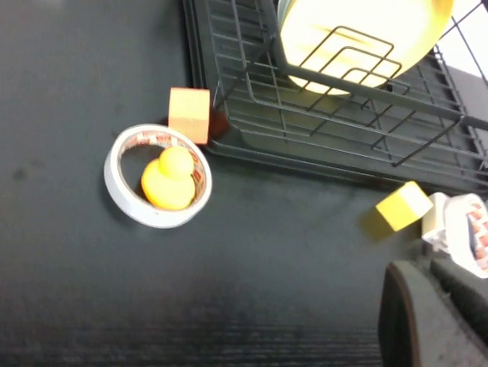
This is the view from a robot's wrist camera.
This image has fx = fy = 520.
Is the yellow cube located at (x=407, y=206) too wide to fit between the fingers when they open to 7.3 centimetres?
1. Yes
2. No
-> 2
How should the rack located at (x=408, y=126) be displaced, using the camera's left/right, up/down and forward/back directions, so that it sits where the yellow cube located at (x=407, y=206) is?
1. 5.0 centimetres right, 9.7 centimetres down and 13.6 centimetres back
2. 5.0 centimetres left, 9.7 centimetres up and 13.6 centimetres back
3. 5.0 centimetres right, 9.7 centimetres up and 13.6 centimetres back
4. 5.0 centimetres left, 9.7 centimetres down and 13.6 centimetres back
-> 4
